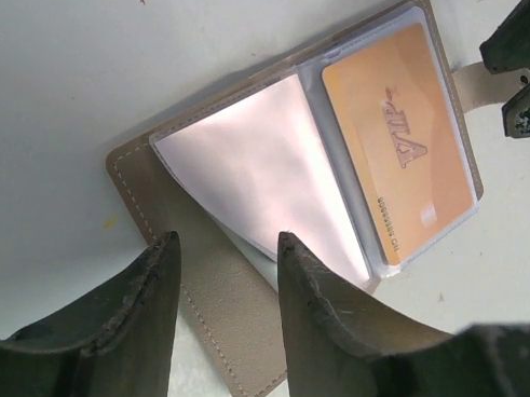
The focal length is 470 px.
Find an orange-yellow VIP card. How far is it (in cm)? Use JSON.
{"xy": [393, 111], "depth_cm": 18.5}
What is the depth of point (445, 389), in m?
0.04
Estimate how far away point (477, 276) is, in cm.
24.3
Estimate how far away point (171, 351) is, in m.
0.12
